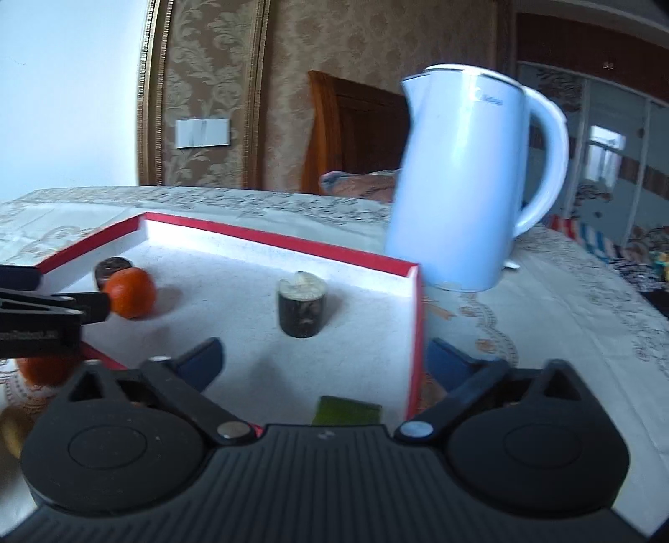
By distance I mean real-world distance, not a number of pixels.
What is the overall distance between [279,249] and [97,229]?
0.294 m

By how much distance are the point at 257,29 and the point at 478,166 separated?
3.160ft

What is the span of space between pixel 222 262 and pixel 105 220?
25.9 centimetres

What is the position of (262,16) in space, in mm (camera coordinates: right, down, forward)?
(-211, -844, 800)

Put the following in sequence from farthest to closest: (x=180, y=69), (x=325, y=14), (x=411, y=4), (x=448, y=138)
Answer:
1. (x=411, y=4)
2. (x=325, y=14)
3. (x=180, y=69)
4. (x=448, y=138)

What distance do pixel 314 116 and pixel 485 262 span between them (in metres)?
1.079

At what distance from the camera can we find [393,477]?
4.3cm

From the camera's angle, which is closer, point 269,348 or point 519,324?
point 269,348

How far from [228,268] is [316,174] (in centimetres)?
94.1

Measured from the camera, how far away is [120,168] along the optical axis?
77.1 cm

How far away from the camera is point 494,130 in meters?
0.250

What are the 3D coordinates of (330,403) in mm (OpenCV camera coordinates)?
(3, 65, 135)

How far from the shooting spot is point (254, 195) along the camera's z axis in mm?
553

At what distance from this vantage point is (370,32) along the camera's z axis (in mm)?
1158

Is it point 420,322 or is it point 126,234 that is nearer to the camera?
point 420,322

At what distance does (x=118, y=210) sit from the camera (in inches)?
16.99

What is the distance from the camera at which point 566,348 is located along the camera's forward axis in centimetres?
21.9

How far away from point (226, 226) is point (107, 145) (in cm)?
75.9

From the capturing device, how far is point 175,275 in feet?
0.899

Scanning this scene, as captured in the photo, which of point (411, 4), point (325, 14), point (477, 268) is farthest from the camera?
point (411, 4)

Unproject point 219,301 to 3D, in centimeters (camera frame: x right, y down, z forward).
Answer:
(-8.6, 3.1, 24.6)

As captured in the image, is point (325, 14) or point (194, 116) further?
point (325, 14)

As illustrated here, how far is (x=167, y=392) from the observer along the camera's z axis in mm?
67
